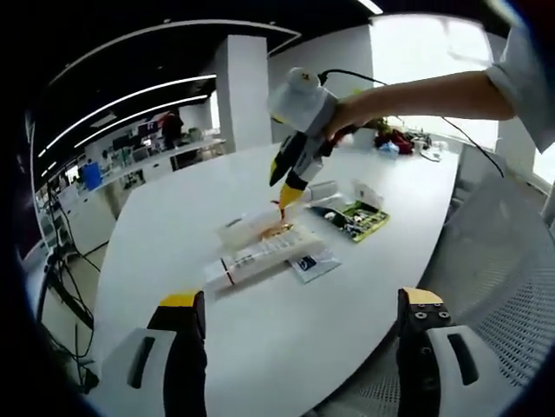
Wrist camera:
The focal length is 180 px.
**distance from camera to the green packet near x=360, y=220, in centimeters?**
The depth is 34.9 centimeters.

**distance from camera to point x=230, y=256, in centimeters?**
The depth is 24.6 centimeters.

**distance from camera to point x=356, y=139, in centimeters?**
The depth is 101.8 centimeters.

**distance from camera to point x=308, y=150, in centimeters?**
The depth is 23.8 centimeters.

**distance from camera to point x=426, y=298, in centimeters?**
The depth is 8.0 centimeters.

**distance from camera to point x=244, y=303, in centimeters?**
The depth is 20.8 centimeters.

